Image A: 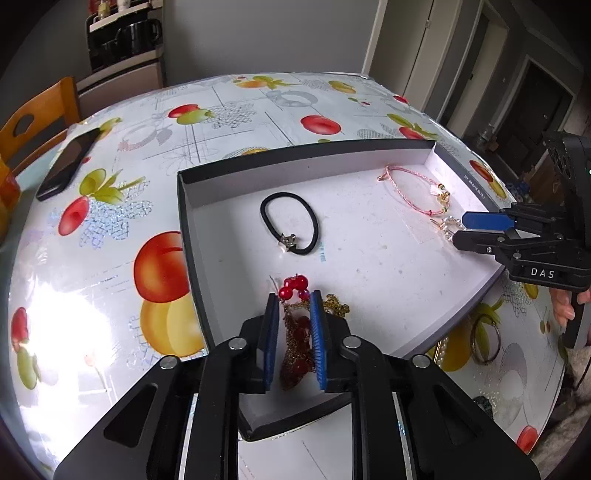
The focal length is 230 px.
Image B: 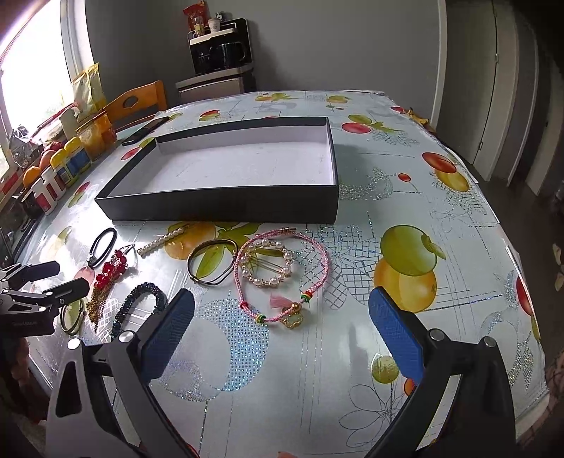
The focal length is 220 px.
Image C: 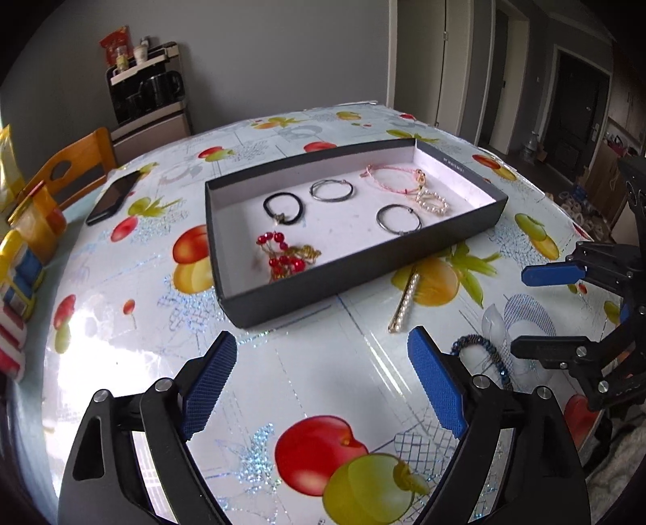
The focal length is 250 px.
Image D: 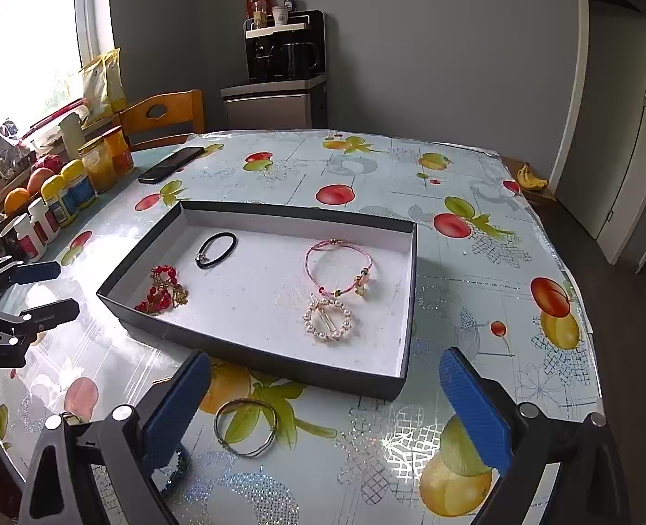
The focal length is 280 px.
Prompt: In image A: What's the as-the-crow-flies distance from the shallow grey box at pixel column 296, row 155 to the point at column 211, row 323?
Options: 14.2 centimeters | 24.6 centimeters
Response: 14.2 centimeters

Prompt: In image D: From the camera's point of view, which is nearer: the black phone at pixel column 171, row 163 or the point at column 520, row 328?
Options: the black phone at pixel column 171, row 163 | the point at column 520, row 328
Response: the point at column 520, row 328

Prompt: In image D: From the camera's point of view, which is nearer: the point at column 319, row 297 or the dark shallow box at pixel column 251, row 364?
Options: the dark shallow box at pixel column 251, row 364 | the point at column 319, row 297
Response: the dark shallow box at pixel column 251, row 364

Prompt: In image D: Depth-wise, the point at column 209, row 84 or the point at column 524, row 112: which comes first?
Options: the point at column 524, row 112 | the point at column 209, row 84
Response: the point at column 524, row 112

